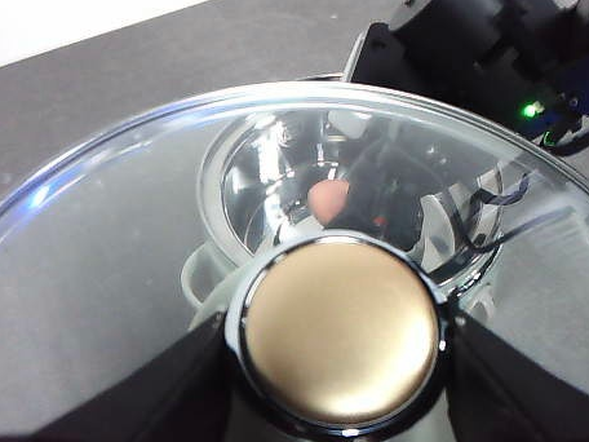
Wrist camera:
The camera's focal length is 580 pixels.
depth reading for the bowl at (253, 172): 20 centimeters
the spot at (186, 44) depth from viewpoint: 81 centimeters
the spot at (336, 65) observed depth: 77 centimeters
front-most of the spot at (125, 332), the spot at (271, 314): The spot at (271, 314)
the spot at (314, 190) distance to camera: 20 centimeters
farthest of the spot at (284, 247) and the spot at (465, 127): The spot at (465, 127)
